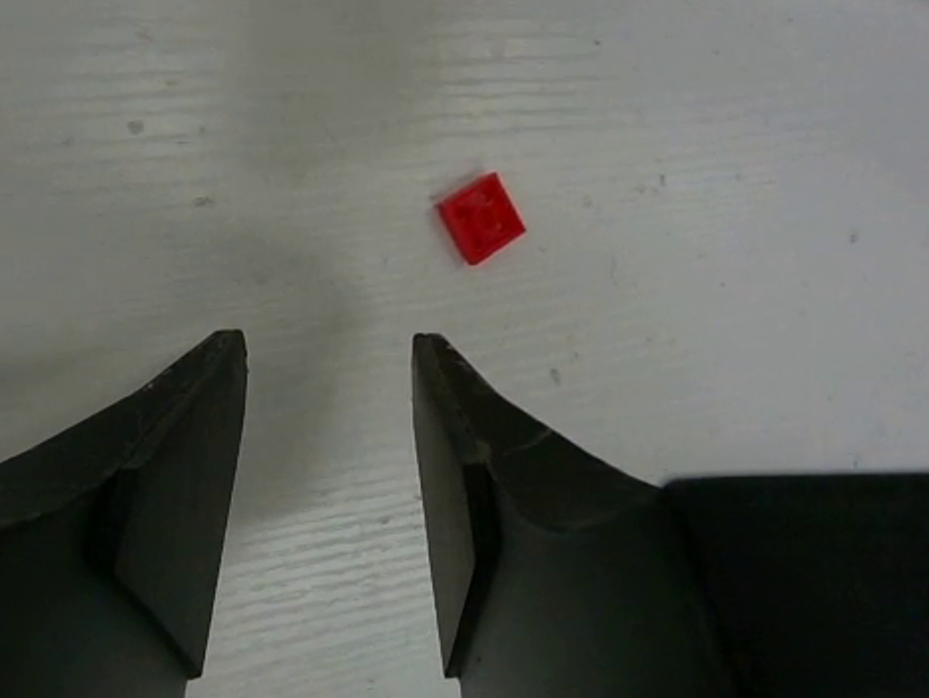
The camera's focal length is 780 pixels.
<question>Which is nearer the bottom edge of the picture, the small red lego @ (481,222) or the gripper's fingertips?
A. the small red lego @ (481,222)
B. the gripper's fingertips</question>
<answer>B.</answer>
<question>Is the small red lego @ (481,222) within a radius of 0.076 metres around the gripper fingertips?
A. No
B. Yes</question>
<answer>B.</answer>
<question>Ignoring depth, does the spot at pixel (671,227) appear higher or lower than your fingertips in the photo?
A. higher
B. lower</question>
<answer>A.</answer>
